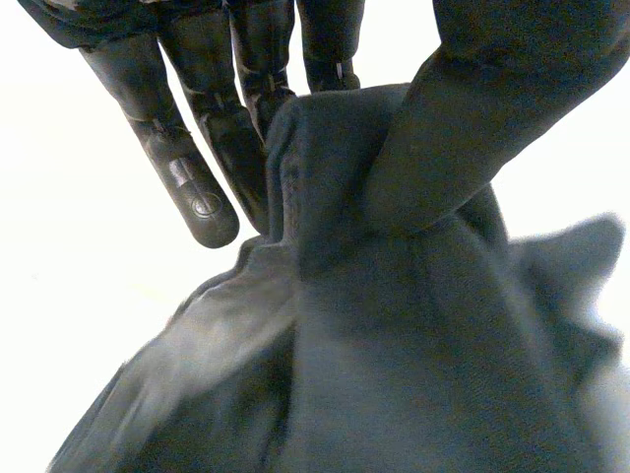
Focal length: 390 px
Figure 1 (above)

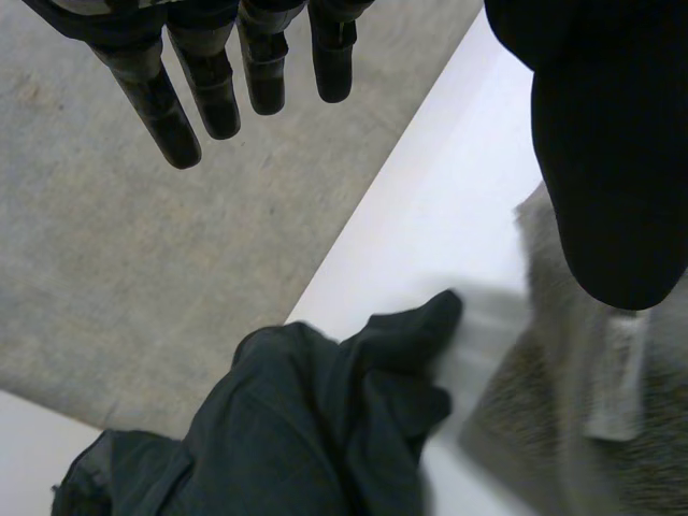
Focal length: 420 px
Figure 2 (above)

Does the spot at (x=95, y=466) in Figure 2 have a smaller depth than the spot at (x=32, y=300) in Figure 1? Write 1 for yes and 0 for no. 1
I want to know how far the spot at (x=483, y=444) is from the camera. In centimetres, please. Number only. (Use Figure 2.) 20.7
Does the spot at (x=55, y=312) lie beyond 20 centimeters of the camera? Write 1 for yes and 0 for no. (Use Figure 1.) 1
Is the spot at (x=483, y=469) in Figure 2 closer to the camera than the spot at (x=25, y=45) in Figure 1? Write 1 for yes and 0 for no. 1
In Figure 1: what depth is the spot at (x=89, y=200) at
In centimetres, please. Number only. 48.7
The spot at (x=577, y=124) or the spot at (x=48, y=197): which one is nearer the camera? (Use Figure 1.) spot at (x=577, y=124)
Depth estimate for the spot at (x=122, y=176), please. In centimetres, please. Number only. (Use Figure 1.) 48.8
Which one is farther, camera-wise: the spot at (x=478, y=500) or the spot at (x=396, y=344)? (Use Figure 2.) spot at (x=396, y=344)
